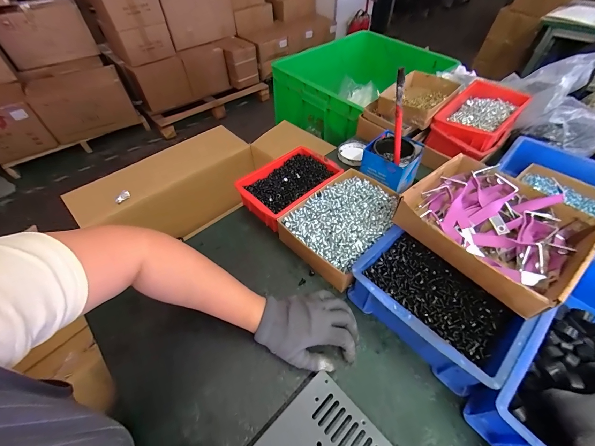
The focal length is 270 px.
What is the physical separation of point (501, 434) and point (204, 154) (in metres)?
0.925

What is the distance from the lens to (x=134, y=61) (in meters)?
2.016

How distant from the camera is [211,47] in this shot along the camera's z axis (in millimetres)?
2202

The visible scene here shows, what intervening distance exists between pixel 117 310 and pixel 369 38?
1327 mm

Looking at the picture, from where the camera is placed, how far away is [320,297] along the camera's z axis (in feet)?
1.327

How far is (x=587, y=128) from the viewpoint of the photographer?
0.567 metres

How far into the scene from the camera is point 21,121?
5.214ft

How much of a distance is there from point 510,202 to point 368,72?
1.102 m

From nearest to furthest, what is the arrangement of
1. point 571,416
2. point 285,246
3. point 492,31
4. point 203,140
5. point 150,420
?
point 571,416
point 150,420
point 285,246
point 203,140
point 492,31

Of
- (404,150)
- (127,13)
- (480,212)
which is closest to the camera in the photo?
(480,212)

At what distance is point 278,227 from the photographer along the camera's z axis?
0.480m

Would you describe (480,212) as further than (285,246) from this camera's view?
No

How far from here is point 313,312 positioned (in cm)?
37.8

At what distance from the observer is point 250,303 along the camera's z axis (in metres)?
0.373

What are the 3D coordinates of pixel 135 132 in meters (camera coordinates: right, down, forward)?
(-1.201, -0.672, 1.998)

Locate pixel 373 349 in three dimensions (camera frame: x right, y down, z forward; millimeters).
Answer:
(109, 183, 388)

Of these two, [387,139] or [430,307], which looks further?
[387,139]

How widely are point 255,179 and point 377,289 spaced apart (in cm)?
33.2

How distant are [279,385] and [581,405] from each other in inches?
12.80

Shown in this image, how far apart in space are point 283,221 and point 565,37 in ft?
6.681

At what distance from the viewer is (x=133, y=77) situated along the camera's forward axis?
1.840 meters

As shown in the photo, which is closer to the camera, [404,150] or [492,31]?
[404,150]

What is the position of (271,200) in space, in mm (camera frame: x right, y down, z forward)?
(-52, -44, 531)
